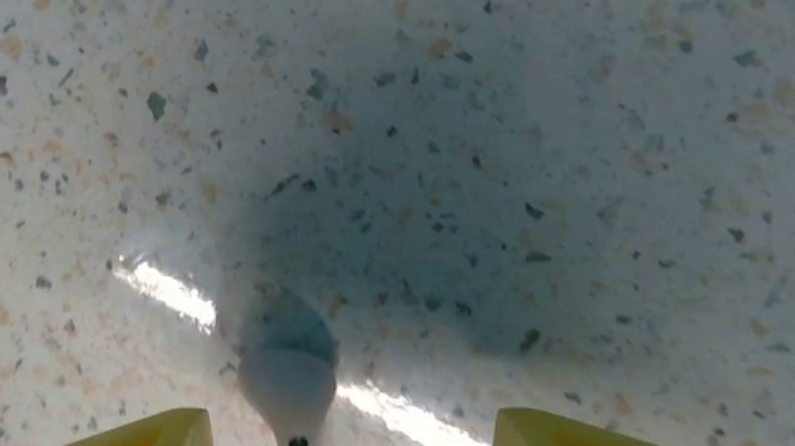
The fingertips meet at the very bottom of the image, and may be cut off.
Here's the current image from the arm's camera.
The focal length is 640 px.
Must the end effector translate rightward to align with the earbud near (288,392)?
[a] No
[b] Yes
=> a
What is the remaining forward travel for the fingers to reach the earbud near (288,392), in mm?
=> 13 mm
